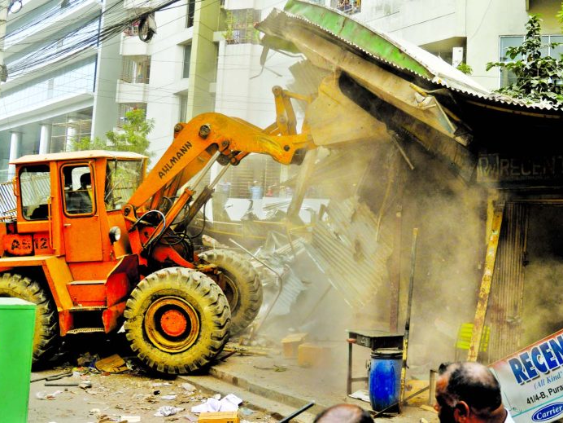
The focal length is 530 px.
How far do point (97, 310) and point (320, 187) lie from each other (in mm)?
4349

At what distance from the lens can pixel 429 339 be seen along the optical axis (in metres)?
7.82

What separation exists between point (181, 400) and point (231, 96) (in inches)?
782

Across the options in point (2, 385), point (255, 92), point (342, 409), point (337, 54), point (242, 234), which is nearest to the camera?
point (342, 409)

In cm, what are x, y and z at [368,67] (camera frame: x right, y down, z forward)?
(104, -172, 645)

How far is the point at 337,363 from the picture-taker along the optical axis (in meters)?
8.20

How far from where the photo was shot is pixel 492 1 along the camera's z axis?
52.5 ft

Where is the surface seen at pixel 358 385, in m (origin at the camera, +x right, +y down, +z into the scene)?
(1.00, 2.28, 7.05)

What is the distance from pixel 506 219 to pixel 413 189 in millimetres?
1651

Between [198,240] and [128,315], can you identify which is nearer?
[128,315]

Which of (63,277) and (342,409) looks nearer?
(342,409)

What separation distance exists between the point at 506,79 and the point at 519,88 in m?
5.79

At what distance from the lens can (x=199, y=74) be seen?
2657 centimetres

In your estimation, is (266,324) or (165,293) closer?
(165,293)

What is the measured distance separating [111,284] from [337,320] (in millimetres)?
4439

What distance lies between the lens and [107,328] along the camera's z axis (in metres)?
7.35

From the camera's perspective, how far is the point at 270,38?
756 centimetres

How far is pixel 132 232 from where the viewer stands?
7.97m

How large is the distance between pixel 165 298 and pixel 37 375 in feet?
6.98

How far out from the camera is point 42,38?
3687 centimetres

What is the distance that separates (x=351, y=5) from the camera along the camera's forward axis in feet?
64.3

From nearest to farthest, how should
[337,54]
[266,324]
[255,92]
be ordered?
[337,54] < [266,324] < [255,92]

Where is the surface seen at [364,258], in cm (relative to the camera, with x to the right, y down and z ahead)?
(129, 74, 846)
